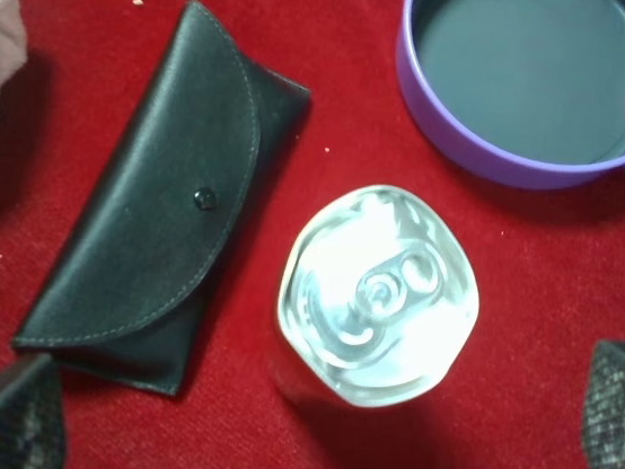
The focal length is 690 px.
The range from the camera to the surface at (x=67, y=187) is 33 cm.
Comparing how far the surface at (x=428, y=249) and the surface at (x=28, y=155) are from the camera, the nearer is the surface at (x=428, y=249).
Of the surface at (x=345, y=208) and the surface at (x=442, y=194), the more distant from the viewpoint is the surface at (x=442, y=194).
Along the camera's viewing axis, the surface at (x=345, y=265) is 18 cm out.
